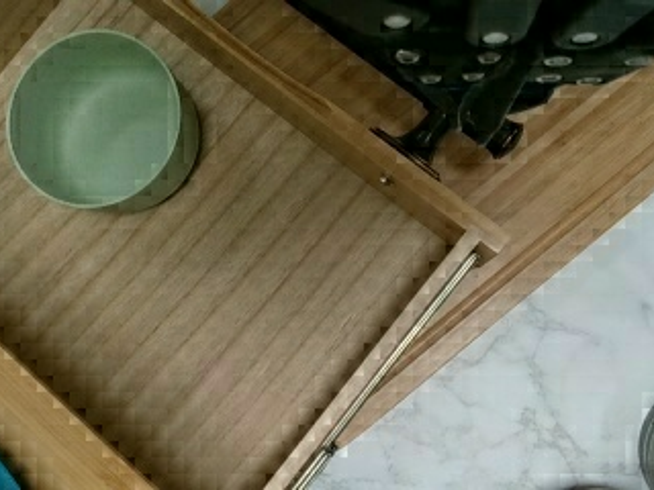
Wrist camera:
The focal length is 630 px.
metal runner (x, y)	column 401, row 350
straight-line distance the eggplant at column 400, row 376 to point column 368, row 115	not found
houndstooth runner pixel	not found
